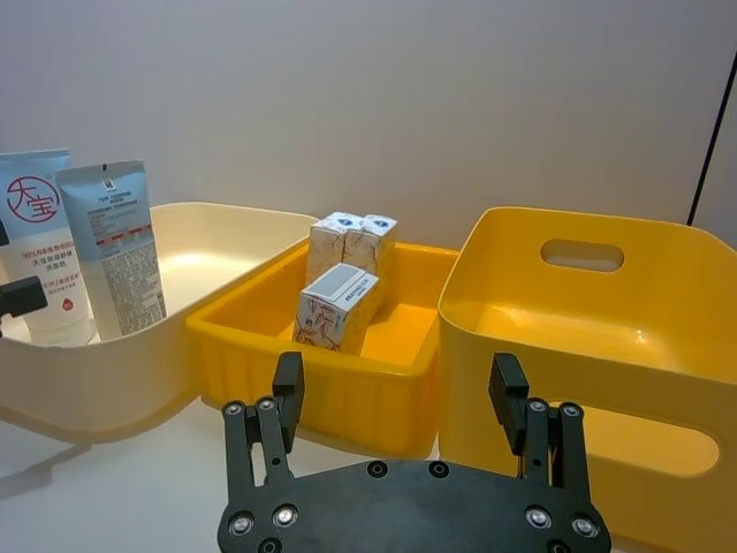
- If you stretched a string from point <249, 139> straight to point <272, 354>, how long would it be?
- 36.1 centimetres
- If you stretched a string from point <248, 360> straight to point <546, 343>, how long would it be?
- 29.3 centimetres
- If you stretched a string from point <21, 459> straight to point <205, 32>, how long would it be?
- 47.6 centimetres
